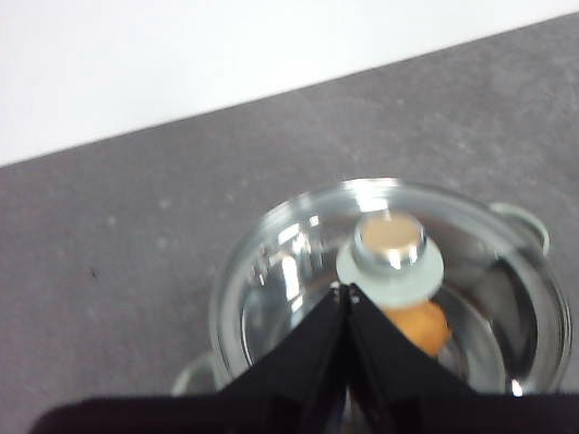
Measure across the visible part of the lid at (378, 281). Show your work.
Physical size: about 23.9 cm
Endpoints: (222, 272), (558, 293)
Size in pixels = sqrt((558 - 222)^2 + (293 - 272)^2) = 337 px
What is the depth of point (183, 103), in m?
0.794
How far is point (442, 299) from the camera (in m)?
0.447
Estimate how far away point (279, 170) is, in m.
0.687
